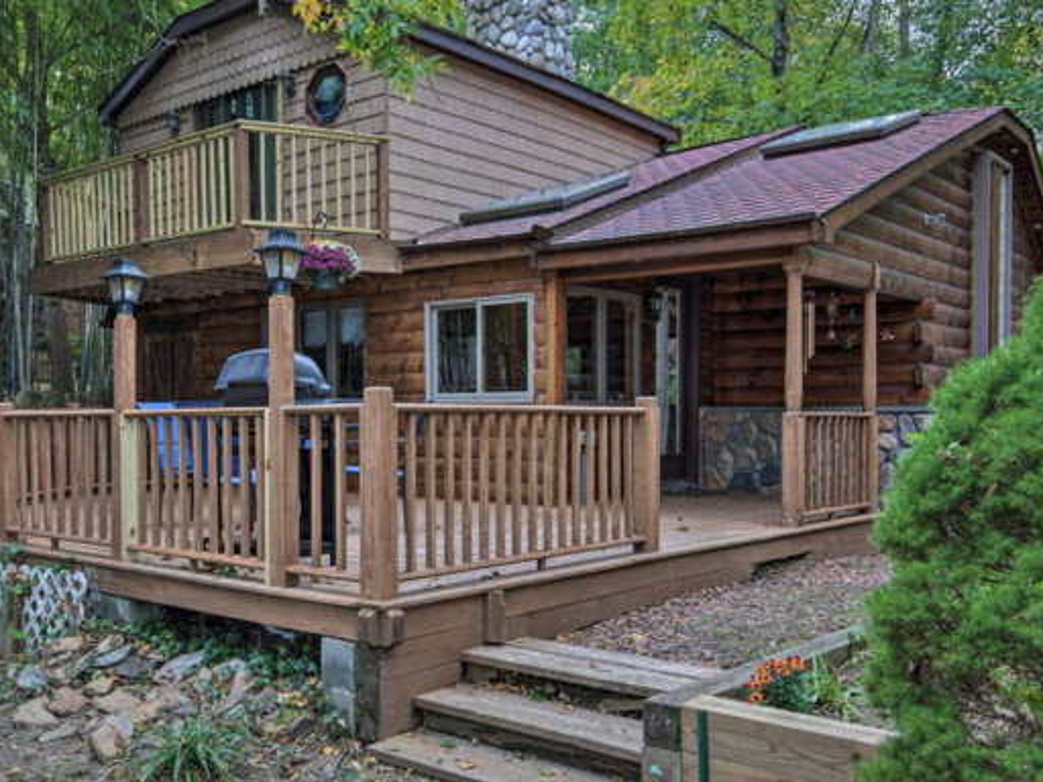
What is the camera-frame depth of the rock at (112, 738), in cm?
446.9
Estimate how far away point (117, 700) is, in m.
4.977
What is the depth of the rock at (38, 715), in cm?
498.0
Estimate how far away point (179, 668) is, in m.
5.148
